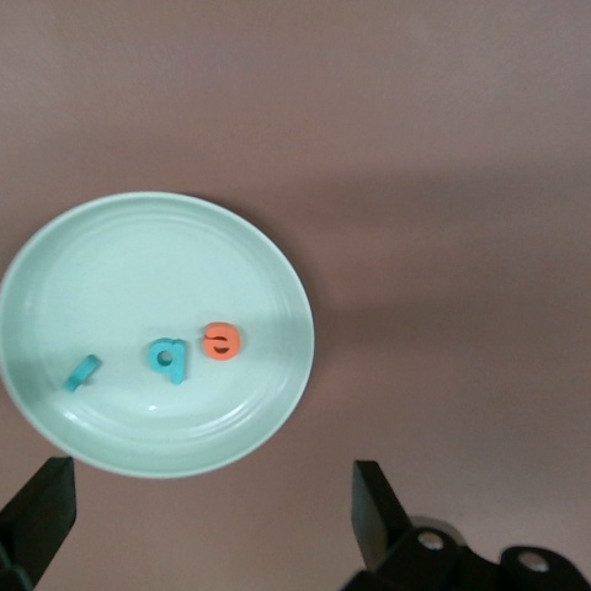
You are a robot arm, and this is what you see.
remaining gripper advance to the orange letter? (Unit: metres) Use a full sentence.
The gripper's remaining advance to be level with the orange letter is 0.160 metres.
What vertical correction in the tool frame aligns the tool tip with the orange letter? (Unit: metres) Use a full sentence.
Aligning the fingers with the orange letter, as seen in the wrist camera, takes a vertical move of 0.013 metres up.
